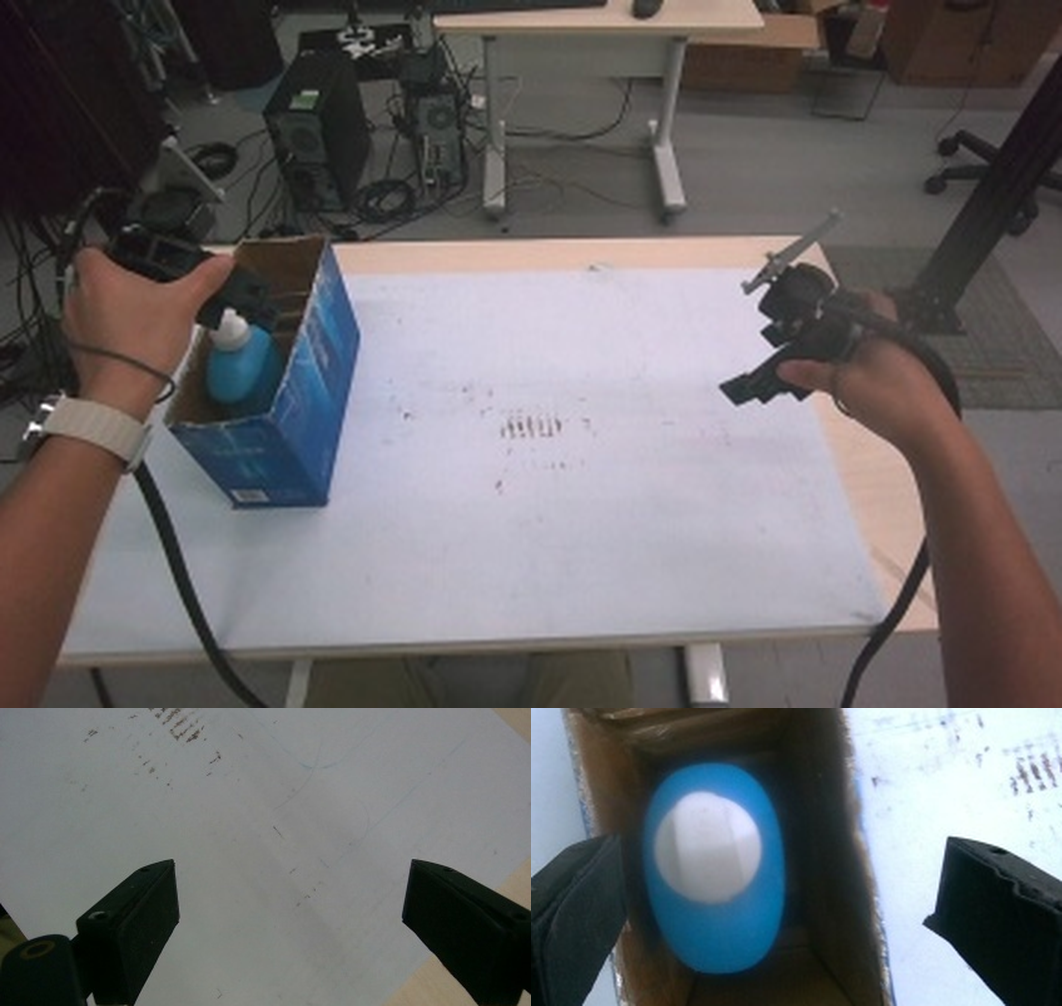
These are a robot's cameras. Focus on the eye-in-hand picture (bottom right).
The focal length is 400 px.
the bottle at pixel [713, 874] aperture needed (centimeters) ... 5.1
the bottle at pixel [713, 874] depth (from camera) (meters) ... 0.137
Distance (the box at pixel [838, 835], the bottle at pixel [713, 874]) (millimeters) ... 63
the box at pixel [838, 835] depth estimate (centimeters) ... 17.1
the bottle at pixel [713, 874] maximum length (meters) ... 0.081
